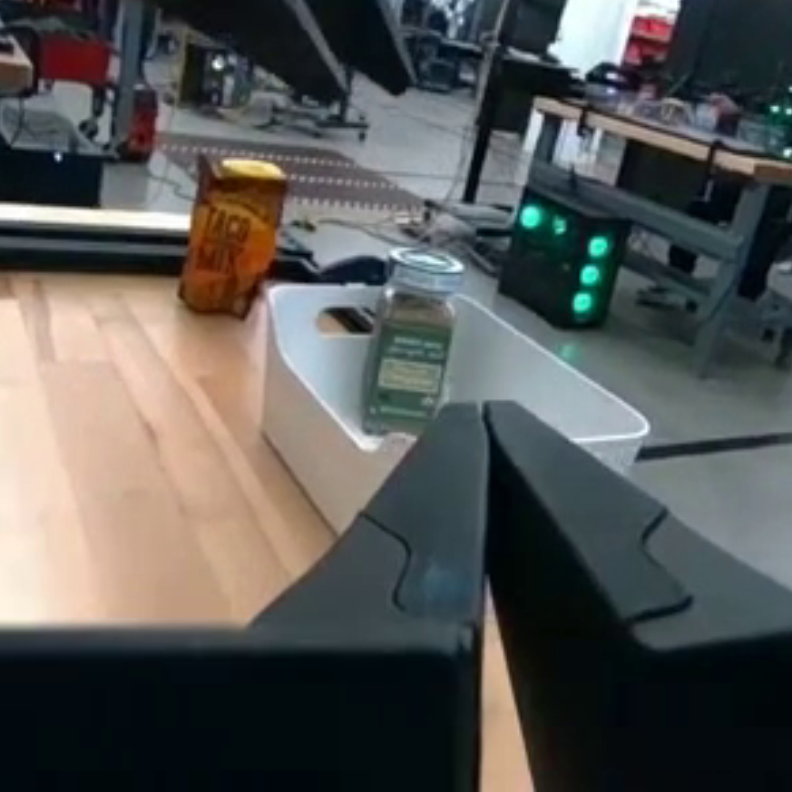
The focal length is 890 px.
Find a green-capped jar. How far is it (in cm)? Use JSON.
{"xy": [409, 347], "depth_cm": 51.2}
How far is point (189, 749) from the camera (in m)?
0.04
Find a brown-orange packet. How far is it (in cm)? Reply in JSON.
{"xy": [235, 240], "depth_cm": 66.6}
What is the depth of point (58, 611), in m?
0.35
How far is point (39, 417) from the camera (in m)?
0.48
